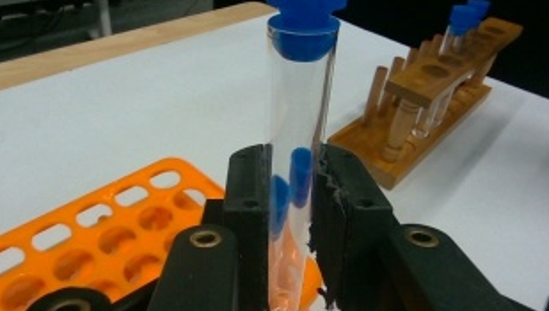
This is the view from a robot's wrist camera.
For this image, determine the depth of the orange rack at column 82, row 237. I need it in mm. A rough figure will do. 184
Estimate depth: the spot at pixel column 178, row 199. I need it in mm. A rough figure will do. 219
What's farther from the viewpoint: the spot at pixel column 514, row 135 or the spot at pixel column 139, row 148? spot at pixel column 514, row 135
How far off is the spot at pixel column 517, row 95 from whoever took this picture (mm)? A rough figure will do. 495
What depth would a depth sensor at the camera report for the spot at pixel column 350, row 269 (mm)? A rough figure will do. 78
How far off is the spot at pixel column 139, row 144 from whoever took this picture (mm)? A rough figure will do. 319
